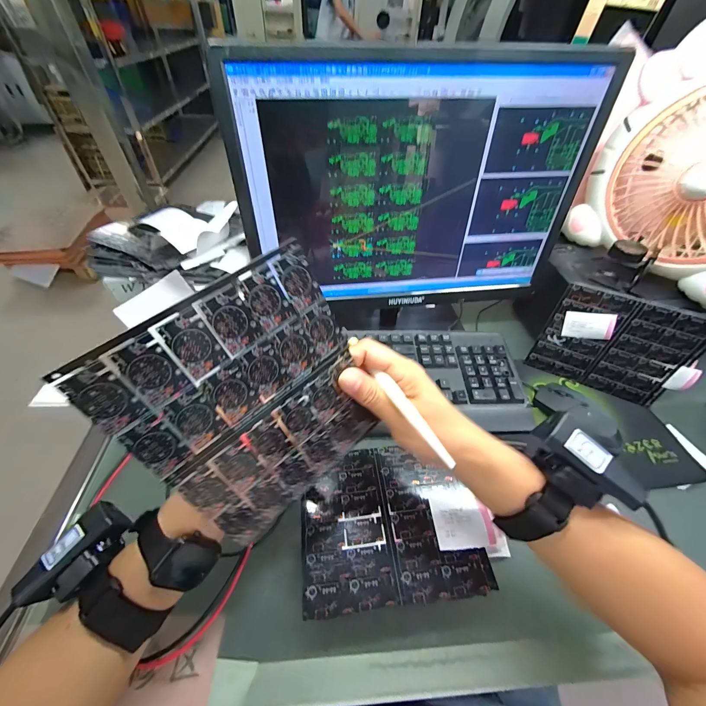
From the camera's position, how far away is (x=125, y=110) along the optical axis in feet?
6.058

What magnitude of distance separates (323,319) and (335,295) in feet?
0.825

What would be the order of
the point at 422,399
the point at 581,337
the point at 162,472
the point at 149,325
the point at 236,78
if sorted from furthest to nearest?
the point at 581,337
the point at 236,78
the point at 422,399
the point at 162,472
the point at 149,325

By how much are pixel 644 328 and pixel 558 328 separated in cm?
9.5

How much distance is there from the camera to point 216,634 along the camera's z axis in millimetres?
278

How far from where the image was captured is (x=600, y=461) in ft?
0.702

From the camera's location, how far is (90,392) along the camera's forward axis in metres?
0.151

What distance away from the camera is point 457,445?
0.230 metres

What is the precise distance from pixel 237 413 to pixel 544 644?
1.174 ft

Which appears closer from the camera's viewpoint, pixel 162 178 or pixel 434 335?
pixel 434 335

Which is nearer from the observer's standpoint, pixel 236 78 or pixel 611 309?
pixel 236 78

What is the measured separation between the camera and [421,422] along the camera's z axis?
8.23 inches

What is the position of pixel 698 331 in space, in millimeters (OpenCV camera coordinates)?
(430, -27, 381)

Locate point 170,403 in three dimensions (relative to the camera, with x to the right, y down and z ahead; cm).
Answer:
(-10.2, 2.8, 17.1)

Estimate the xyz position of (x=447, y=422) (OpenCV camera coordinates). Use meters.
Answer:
(0.072, 0.053, 0.233)

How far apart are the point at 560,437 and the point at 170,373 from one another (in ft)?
0.855

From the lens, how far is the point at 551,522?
0.716 ft

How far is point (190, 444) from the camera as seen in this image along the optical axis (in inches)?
7.21

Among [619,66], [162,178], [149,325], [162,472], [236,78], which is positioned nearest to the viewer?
[149,325]

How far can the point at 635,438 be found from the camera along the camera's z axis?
0.418 meters

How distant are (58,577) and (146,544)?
5.7 cm

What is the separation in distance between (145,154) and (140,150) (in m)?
0.049

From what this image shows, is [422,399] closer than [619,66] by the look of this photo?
Yes
